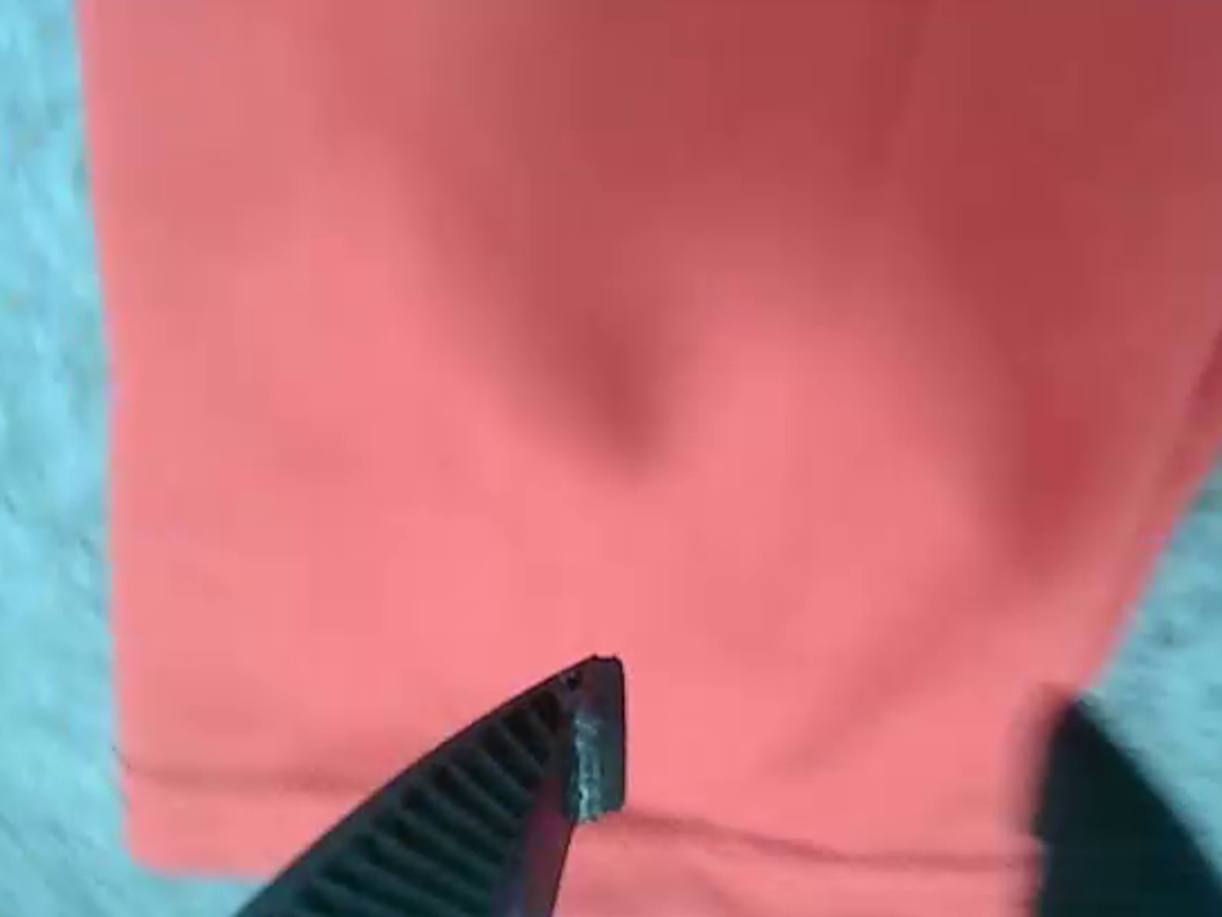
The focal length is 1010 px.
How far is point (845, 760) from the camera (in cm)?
18.1
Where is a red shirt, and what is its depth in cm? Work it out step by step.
Pixel: (627, 322)
Edge pixels: (115, 476), (1198, 476)
Apparent size = 1198 − 115 = 1083 px
Actual size ≈ 17.3 cm
Distance from the camera = focal length × actual size ÷ apparent size = 1010 × 17.3 ÷ 1083 = 16.1 cm
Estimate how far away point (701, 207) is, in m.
0.14
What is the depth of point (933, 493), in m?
0.16
